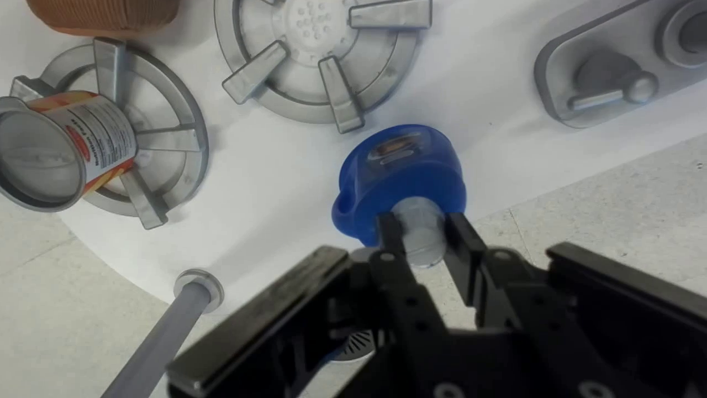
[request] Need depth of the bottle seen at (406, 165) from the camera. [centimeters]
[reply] 17.9 cm
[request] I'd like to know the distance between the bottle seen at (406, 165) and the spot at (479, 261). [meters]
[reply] 0.060 m
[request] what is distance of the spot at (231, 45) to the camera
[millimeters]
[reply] 267 mm
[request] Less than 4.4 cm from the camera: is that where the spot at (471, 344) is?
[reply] No
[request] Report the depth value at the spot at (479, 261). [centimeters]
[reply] 13.5 cm
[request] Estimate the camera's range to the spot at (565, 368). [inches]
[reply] 3.0 in
